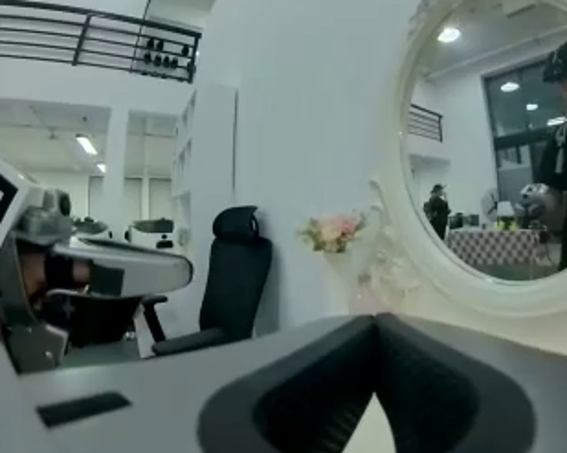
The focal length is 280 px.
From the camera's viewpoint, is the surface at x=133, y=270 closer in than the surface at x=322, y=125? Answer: yes
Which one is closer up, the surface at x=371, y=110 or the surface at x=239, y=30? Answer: the surface at x=371, y=110
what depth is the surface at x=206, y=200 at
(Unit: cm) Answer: about 167.7 cm
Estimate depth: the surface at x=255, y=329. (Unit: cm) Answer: about 149.3 cm
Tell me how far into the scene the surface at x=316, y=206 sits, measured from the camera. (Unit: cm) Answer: about 90.0 cm
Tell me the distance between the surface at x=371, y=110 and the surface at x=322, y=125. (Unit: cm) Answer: about 23.2 cm
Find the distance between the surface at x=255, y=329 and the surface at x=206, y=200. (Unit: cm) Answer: about 76.4 cm
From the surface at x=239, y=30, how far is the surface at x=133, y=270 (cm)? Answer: about 224.4 cm
